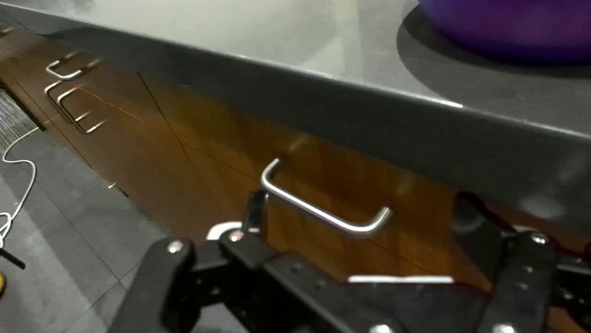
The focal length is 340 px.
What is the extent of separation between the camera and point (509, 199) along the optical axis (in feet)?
0.44

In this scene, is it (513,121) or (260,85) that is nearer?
(513,121)

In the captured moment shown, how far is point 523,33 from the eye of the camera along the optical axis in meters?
0.13

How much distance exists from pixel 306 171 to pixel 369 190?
0.190 feet

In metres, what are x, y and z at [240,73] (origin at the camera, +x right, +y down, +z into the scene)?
(-0.032, -0.054, 0.200)

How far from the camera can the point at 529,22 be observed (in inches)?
4.80

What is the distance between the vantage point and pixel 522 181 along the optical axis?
0.412ft

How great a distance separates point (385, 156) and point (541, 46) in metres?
0.07

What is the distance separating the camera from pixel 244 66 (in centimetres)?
19.2

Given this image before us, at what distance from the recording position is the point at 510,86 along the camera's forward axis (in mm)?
130

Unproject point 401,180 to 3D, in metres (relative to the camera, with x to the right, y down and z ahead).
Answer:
(0.063, 0.008, 0.203)

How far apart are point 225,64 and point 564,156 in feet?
0.55

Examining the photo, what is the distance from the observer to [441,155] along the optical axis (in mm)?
144

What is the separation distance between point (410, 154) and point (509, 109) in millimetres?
45

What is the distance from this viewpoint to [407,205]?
0.22m

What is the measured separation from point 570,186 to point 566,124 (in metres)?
0.02

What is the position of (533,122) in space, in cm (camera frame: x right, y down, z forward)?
(7.7, -1.4, 11.2)

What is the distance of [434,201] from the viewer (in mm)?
198

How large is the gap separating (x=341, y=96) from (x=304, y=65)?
27 mm

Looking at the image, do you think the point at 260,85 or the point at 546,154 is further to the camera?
the point at 260,85
